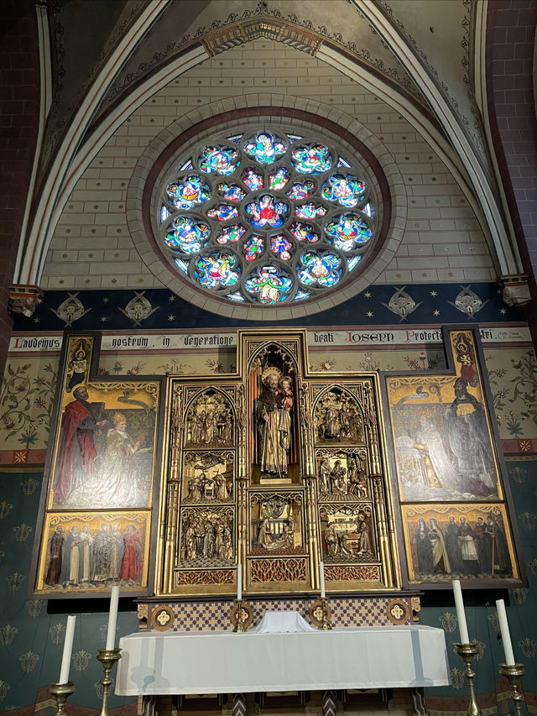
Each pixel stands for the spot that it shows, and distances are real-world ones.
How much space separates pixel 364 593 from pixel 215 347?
339cm

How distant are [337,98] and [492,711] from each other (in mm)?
8449

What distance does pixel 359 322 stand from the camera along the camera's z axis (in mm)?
8125

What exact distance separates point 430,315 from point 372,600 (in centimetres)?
366

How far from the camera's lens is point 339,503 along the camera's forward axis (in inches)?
267

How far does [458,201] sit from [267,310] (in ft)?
10.6

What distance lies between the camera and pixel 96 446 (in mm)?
7066

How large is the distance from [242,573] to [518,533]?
2930 millimetres

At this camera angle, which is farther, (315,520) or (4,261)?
(4,261)

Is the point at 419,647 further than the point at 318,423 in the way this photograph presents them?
No

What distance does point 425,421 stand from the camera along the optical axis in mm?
7270

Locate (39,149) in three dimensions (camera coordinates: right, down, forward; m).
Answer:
(-3.17, -2.87, 8.86)

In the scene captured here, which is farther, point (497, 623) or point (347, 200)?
point (347, 200)

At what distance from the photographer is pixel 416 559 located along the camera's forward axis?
21.6ft

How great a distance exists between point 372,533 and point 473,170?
5.19 metres

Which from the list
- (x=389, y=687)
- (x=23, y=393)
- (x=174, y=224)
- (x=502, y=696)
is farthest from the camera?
(x=174, y=224)

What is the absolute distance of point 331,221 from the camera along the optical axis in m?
9.49

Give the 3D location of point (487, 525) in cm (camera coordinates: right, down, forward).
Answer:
(229, 174, 671)

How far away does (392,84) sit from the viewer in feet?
31.9

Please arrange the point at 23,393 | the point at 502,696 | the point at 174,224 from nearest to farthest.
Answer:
the point at 502,696 < the point at 23,393 < the point at 174,224

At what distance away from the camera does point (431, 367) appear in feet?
25.7

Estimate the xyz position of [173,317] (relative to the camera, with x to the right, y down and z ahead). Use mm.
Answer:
(-1214, -514, 8188)

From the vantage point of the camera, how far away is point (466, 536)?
6.70 metres
